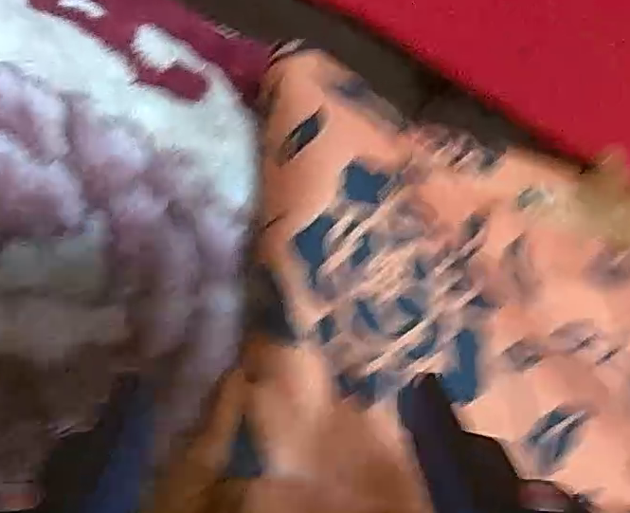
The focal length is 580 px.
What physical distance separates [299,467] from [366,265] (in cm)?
6.6

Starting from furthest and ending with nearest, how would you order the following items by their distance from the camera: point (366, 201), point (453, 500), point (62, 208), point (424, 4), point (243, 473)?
point (424, 4)
point (366, 201)
point (62, 208)
point (243, 473)
point (453, 500)

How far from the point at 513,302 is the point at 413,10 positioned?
0.544 feet

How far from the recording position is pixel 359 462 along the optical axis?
0.133 metres

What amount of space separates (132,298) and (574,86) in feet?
0.901

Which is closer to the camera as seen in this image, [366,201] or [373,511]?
[373,511]

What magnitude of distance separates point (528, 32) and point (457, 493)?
0.277 meters

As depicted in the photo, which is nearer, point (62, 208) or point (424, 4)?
point (62, 208)

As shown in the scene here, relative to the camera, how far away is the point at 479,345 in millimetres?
179

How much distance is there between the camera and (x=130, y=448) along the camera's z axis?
9.2 centimetres

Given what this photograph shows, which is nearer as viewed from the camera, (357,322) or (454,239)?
(357,322)

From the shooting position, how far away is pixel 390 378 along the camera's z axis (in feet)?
0.503

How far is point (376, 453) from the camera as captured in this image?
0.136m

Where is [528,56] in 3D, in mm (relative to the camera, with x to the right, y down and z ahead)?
(120, -109, 297)

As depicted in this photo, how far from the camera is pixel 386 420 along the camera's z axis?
144 millimetres

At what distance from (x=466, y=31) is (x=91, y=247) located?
0.754 ft

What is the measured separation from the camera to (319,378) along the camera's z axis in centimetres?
14.2

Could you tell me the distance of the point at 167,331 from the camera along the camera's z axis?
153 millimetres

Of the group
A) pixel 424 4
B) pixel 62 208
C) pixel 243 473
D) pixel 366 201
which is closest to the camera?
pixel 243 473

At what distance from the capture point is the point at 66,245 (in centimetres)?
14.7

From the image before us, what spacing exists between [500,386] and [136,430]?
0.392 ft

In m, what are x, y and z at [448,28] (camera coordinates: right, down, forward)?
(0.072, -0.119, 0.287)

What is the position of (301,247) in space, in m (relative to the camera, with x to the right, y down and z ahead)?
(-0.004, -0.002, 0.163)
